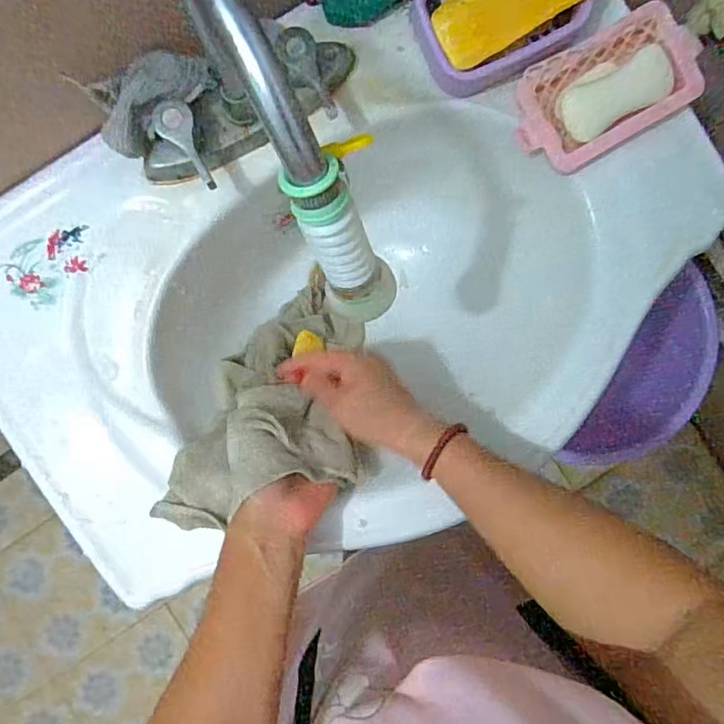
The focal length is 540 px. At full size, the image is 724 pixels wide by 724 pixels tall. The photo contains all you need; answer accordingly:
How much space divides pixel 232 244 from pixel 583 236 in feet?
1.026

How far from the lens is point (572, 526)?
1.159 ft

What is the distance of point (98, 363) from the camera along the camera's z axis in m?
0.439

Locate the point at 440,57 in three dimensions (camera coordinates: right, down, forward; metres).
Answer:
(0.058, -0.225, 0.400)

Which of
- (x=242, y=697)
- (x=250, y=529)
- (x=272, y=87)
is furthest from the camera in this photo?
(x=250, y=529)

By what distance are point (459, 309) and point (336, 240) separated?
321mm

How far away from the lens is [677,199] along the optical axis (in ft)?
1.443

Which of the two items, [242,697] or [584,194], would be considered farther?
[584,194]

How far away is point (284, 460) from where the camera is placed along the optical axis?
40.7cm

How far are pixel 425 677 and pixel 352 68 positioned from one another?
0.431m

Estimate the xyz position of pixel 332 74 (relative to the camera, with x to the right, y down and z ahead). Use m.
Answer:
(-0.023, -0.220, 0.416)

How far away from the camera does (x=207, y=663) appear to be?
0.329 m

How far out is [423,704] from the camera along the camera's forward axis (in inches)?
11.98

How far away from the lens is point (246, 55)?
20.3cm

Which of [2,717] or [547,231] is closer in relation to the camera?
[547,231]

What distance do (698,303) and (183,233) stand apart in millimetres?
732

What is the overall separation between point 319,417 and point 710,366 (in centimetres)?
64.7

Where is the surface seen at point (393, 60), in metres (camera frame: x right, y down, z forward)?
(0.025, -0.242, 0.435)

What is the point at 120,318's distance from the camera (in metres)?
0.438

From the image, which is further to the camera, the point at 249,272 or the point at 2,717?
the point at 2,717

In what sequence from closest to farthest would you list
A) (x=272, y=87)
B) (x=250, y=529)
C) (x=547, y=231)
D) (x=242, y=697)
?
(x=272, y=87)
(x=242, y=697)
(x=250, y=529)
(x=547, y=231)

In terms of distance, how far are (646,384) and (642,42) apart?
637mm

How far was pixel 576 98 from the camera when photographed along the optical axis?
16.57 inches
